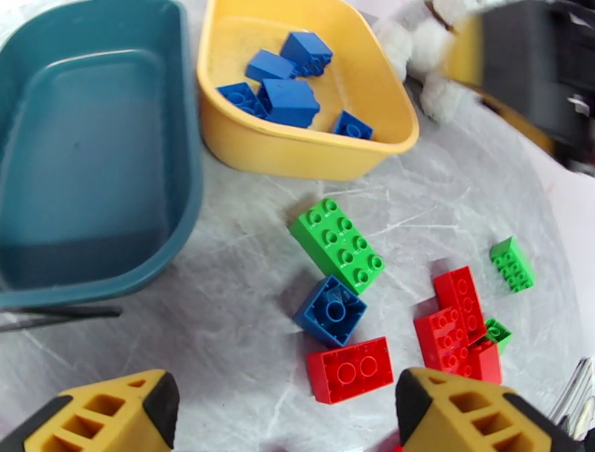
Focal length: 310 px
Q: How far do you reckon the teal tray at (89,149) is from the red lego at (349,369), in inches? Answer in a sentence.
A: The teal tray at (89,149) and the red lego at (349,369) sit about 9 in from each other.
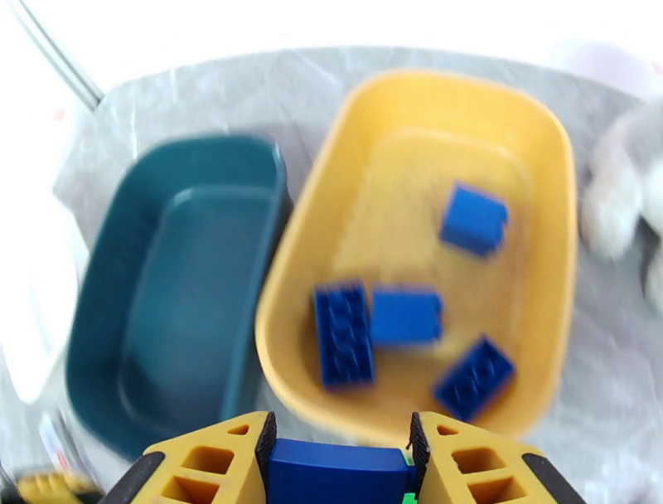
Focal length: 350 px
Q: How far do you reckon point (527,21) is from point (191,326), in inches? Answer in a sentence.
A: Point (527,21) and point (191,326) sit about 17 in from each other.
